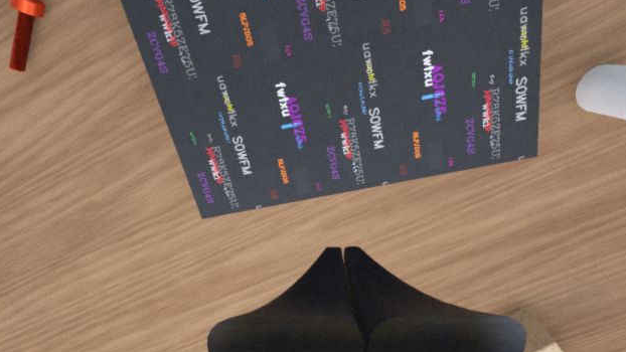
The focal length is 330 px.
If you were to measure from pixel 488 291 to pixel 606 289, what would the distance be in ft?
0.311

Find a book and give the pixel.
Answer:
(338,89)

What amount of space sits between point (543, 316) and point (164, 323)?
327 millimetres

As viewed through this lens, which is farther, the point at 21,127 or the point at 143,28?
the point at 21,127

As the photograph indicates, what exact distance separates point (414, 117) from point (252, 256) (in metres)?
0.161

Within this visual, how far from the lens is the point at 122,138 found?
227mm

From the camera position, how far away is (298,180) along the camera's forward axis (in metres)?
0.222

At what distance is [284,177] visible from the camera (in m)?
0.222

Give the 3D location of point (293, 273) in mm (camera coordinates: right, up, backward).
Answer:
(-16, -79, -267)

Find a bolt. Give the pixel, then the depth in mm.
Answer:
(24,27), 193 mm

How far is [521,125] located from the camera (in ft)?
0.681

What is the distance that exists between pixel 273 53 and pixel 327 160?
0.074 meters

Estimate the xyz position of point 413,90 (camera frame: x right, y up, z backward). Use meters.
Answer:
(0.061, 0.052, -0.200)

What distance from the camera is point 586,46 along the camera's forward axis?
204 mm

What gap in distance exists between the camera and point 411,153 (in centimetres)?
21.5

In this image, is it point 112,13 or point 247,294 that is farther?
point 247,294

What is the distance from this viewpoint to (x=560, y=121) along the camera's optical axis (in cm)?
22.1

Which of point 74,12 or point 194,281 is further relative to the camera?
point 194,281

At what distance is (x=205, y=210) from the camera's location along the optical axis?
231 mm
